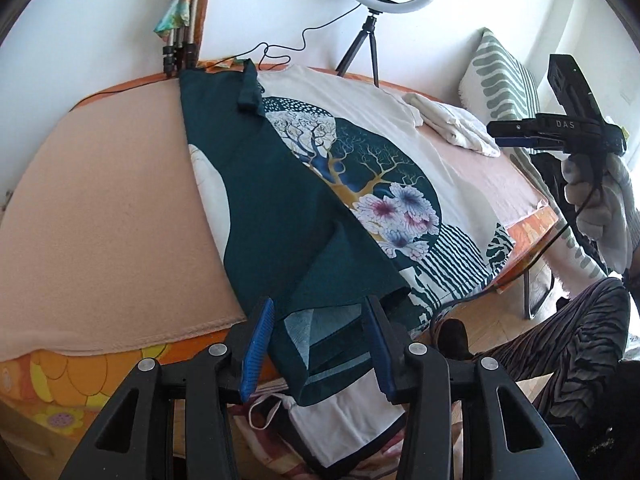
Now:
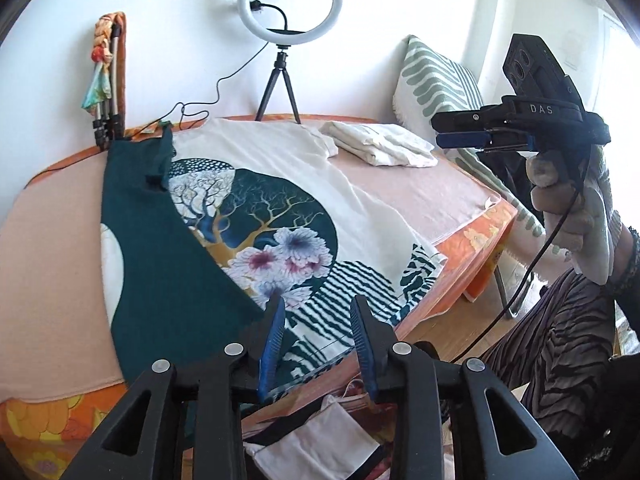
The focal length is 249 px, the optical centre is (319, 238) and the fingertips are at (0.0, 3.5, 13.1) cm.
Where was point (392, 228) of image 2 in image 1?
[478, 205]
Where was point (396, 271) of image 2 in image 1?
[483, 243]
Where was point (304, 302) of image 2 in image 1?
[424, 255]
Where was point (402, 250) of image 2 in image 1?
[487, 226]
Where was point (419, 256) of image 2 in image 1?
[502, 234]
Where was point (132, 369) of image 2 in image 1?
[252, 306]
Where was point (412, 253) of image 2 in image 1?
[496, 230]
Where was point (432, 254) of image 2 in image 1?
[507, 235]
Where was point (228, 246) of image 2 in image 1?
[350, 189]
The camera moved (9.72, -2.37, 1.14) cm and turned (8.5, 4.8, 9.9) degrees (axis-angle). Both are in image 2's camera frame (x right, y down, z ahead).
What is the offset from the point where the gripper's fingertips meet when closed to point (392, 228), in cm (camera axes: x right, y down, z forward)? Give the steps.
Match in image 1: (478, 205)
Lens distortion: too large to triangulate
Depth ≈ 30.8 cm
Right of the camera ≈ 9.4 cm
Down from the camera ≈ -1.3 cm
Offset = (right, down, depth) - fingertips = (9.4, -1.3, 30.8) - (0.0, 3.5, 13.1) = (9.4, -4.8, 17.7) cm
Would the fingertips close on that exact spot? no
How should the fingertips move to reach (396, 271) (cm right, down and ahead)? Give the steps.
Match in image 1: (483, 243)
Lens distortion: too large to triangulate
Depth ≈ 26.3 cm
Right of the camera ≈ 8.6 cm
Down from the camera ≈ 3.7 cm
Offset = (right, down, depth) - fingertips = (8.6, 3.7, 26.3) - (0.0, 3.5, 13.1) = (8.6, 0.2, 13.2) cm
Would the fingertips close on that exact spot? no
